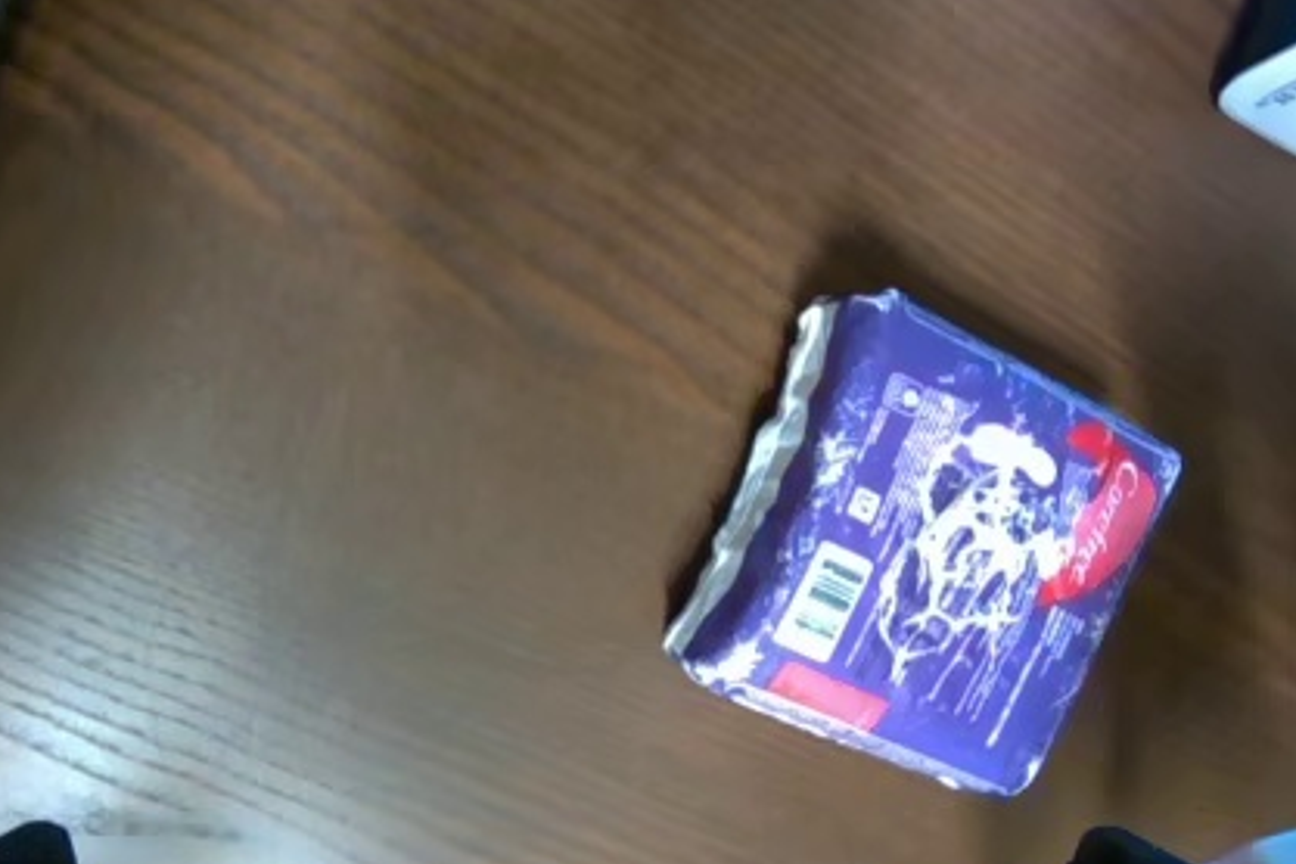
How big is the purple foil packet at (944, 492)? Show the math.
Real span ≈ 12.6 cm
Endpoints: (831, 738), (1007, 357)
Span in the image = √((1007 - 831)² + (738 - 357)²) = 420 px
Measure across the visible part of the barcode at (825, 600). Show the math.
Real span ≈ 3.4 cm
Endpoints: (799, 653), (850, 550)
Span in the image = √((850 - 799)² + (653 - 550)²) = 115 px
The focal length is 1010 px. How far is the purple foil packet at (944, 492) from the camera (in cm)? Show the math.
Distance = focal length · real span / span in the image = 1010 · 12.6 / 420 = 30.3 cm
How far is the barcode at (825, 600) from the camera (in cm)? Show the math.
Distance = focal length · real span / span in the image = 1010 · 3.4 / 115 = 29.9 cm
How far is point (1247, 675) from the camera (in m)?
0.408
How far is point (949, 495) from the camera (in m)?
0.300
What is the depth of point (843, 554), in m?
0.295
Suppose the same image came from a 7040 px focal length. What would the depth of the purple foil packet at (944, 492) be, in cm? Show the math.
Distance = focal length · real span / span in the image = 7040 · 12.6 / 420 = 211.2 cm
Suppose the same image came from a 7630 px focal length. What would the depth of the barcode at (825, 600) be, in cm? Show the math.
Distance = focal length · real span / span in the image = 7630 · 3.4 / 115 = 225.6 cm
